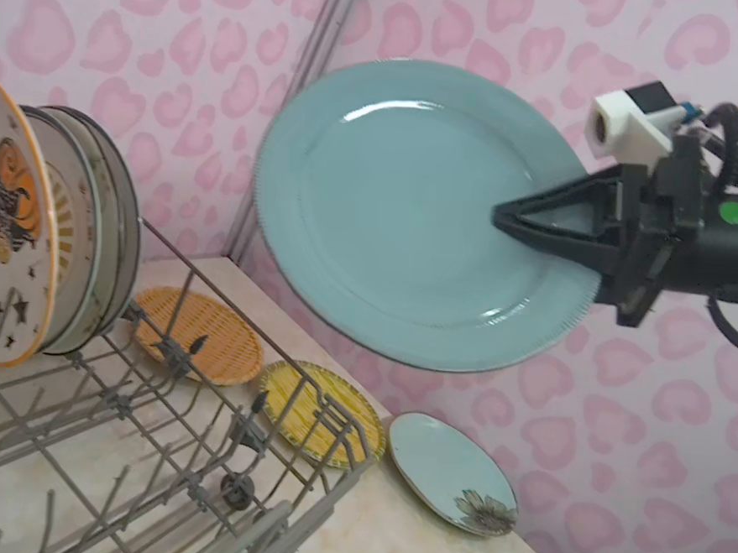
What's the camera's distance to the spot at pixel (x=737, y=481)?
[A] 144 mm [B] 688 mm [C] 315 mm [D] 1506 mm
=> [B] 688 mm
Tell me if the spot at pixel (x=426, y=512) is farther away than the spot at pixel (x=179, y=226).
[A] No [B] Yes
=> [A] No
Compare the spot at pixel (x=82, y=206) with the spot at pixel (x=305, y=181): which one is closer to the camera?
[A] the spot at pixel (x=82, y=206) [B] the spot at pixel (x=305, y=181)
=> [B] the spot at pixel (x=305, y=181)
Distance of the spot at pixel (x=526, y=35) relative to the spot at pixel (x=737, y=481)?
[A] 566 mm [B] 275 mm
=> [A] 566 mm
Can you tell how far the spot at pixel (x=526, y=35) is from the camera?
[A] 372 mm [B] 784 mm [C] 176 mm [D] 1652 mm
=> [B] 784 mm
